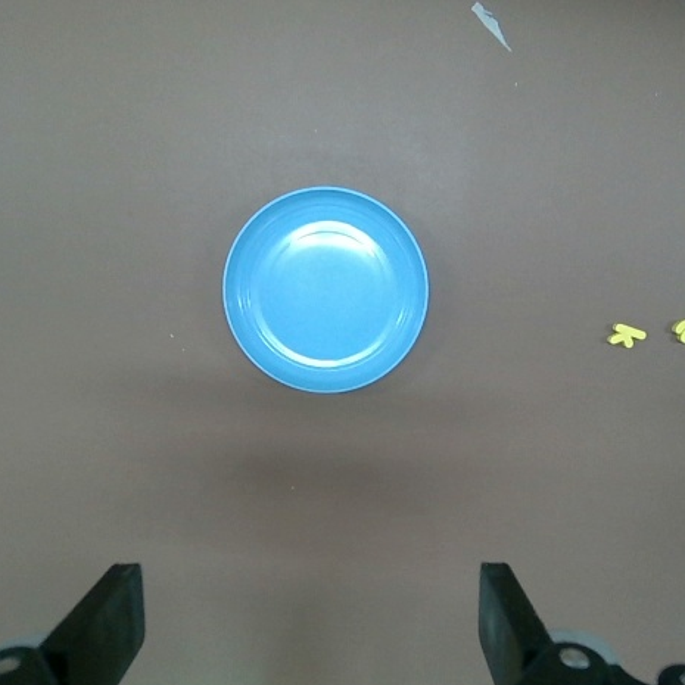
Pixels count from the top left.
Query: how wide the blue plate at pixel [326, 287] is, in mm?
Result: The width of the blue plate at pixel [326, 287] is 196 mm.
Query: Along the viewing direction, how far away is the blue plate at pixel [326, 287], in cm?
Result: The depth of the blue plate at pixel [326, 287] is 56.5 cm.
